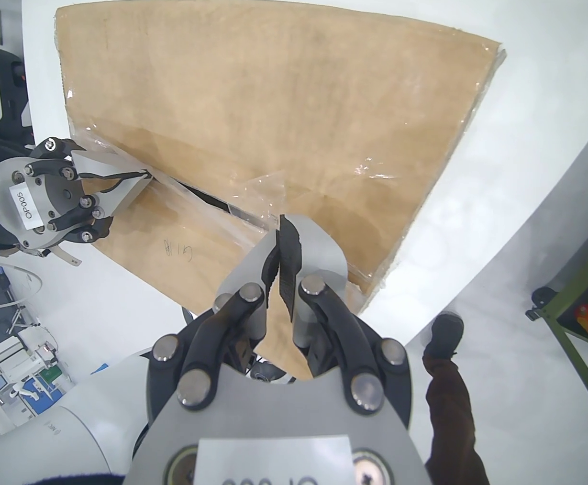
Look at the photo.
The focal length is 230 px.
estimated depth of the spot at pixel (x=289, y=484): 4.5 centimeters
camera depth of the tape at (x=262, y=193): 15.6 centimeters
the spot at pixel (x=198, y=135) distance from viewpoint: 15.5 centimeters
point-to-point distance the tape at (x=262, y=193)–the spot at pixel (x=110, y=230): 19.1 centimeters
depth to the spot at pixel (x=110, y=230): 23.2 centimeters
